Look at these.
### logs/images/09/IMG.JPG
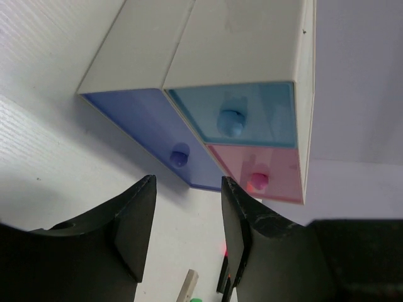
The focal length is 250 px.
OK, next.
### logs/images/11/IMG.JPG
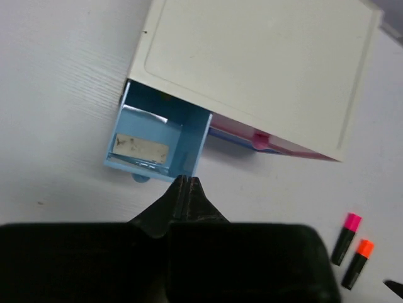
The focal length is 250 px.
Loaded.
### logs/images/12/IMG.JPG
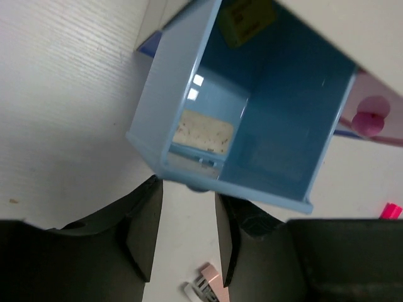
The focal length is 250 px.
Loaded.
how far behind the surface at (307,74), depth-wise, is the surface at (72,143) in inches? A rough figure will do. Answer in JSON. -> {"estimate_in": 3}
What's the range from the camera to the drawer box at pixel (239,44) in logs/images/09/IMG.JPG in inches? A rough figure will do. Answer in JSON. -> {"estimate_in": 6}
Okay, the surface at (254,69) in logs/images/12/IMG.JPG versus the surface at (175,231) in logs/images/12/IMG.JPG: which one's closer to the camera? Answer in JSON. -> {"estimate": "surface at (254,69) in logs/images/12/IMG.JPG"}
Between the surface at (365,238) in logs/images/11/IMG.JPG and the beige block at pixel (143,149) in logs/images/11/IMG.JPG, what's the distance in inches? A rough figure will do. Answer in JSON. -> {"estimate_in": 20}
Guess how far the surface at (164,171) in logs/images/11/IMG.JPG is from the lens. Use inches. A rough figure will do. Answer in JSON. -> {"estimate_in": 10}
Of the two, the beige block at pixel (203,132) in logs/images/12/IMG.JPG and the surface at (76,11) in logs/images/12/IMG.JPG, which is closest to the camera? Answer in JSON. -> {"estimate": "beige block at pixel (203,132) in logs/images/12/IMG.JPG"}
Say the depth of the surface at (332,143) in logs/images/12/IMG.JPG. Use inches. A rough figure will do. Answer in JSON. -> {"estimate_in": 13}
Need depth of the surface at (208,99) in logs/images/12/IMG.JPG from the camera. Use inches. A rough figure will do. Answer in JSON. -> {"estimate_in": 6}
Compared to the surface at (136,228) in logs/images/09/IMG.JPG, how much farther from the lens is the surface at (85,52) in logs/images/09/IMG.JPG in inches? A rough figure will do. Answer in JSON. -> {"estimate_in": 4}
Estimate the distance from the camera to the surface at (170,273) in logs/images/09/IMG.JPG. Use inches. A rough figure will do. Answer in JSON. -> {"estimate_in": 13}
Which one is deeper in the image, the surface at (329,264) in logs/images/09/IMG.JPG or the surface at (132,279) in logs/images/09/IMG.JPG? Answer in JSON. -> {"estimate": "surface at (132,279) in logs/images/09/IMG.JPG"}
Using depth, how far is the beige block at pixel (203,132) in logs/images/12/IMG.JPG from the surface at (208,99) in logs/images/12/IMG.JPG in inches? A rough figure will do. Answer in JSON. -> {"estimate_in": 1}
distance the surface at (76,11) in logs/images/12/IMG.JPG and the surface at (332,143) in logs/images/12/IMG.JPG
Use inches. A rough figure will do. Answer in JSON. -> {"estimate_in": 13}
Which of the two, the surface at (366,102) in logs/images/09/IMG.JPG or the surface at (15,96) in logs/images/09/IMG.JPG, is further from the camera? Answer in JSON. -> {"estimate": "surface at (366,102) in logs/images/09/IMG.JPG"}
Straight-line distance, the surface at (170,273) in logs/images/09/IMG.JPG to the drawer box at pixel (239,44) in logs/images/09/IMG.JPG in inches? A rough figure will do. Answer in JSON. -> {"estimate_in": 12}
